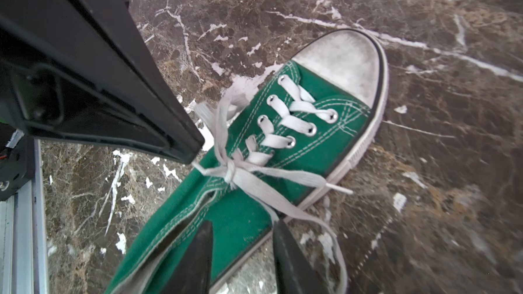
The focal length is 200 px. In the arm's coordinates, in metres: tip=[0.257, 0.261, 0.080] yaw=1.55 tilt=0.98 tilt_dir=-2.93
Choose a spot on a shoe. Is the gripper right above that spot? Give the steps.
Shoe: pixel (300, 136)
Going straight down, the gripper lands at: (261, 230)
Error right in the image ≈ 0.033 m
Error up in the image ≈ 0.058 m
Image right, in the arm's axes = (cos(yaw), sin(yaw)) = (cos(1.55), sin(1.55)) = (0.021, 1.000)
Image up, in the arm's axes = (-sin(yaw), cos(yaw)) = (-1.000, 0.021)
Move = error right * image right + error up * image up = 0.033 * (0.021, 1.000) + 0.058 * (-1.000, 0.021) = (-0.057, 0.034) m
New position = tip + move = (0.257, 0.261) + (-0.057, 0.034) = (0.200, 0.295) m
Distance to move = sqrt((-0.057)^2 + 0.034^2) = 0.066 m
Lined up (within 0.02 m)? 0.066 >= 0.02, so no
